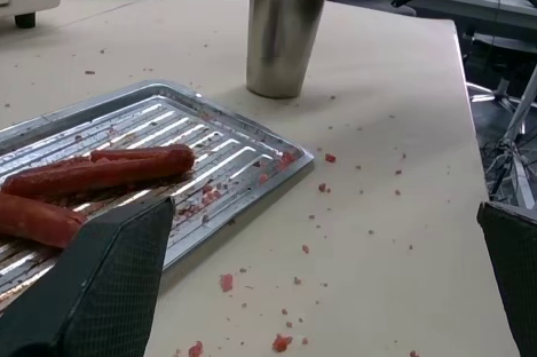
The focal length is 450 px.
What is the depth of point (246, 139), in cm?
30.2
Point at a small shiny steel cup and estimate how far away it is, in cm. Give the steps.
Position in the image: (285, 14)
Edges: (249, 34), (315, 37)
Size in the image = sqrt((315 - 249)**2 + (37 - 34)**2) = 66 px
Physical size ~ 5.4 cm
Depth = focal length * physical size / size in the image = 450 * 5.4 / 66 = 36.8 cm
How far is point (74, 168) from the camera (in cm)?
22.1
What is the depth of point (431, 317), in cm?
19.6
